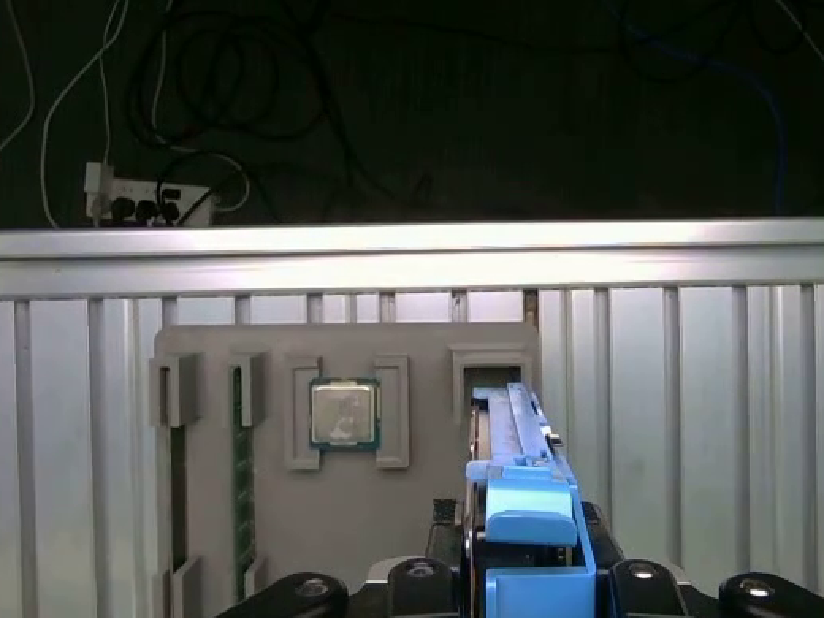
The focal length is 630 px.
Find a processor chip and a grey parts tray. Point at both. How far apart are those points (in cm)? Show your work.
Processor chip: at (344, 403), depth ~ 32.5 cm
Grey parts tray: at (259, 504), depth ~ 33.4 cm
Offset in the image plane ~ 7.4 cm
Depth offset = 33.4 - 32.5 = 0.9 cm
Distance = sqrt(offset in the image plane**2 + depth offset**2) = sqrt(7.4**2 + 0.9**2) = 7.5 cm
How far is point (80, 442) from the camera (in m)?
0.342
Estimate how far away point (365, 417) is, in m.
0.326
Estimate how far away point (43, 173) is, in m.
1.156
